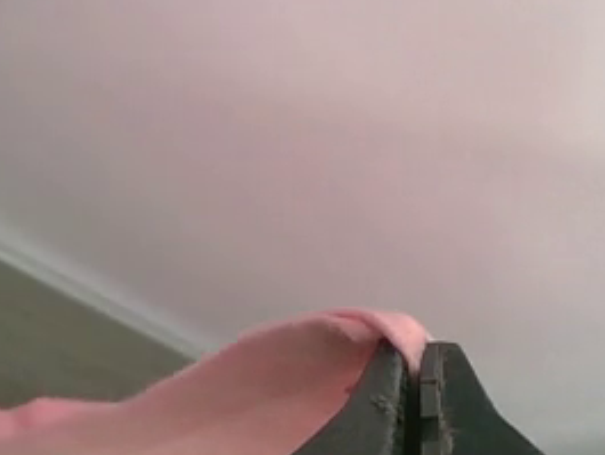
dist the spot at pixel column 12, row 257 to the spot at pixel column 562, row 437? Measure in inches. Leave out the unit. 23.5
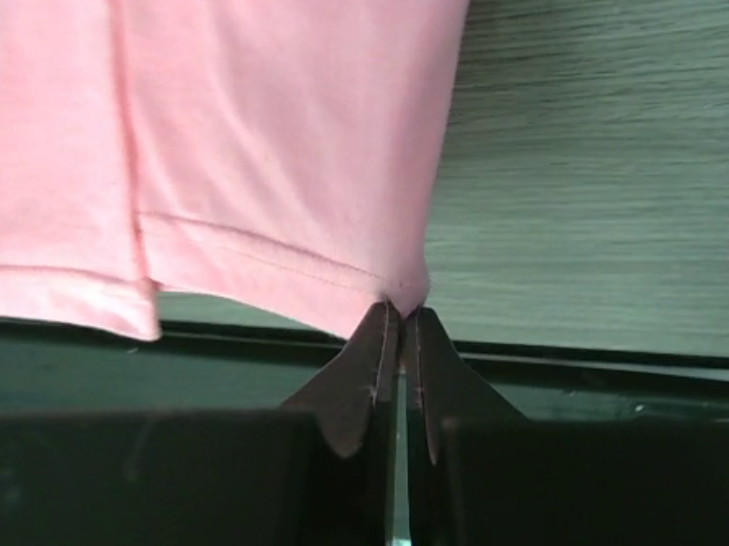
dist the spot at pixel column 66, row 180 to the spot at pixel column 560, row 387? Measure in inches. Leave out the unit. 7.2
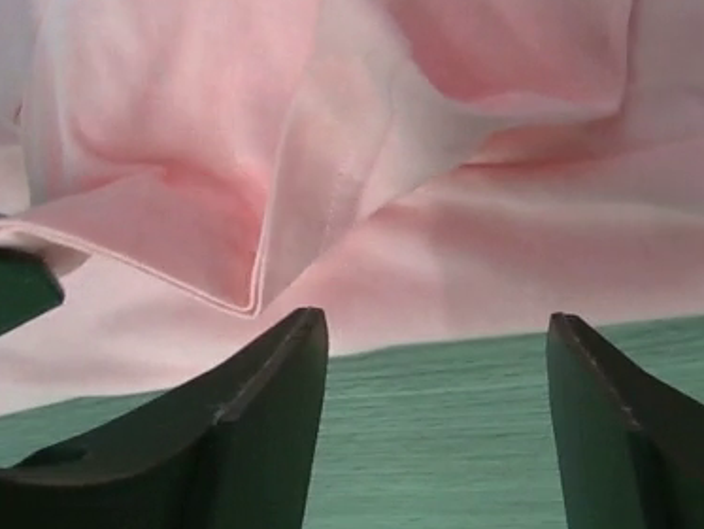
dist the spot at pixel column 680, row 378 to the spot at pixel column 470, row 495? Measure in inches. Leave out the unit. 3.2
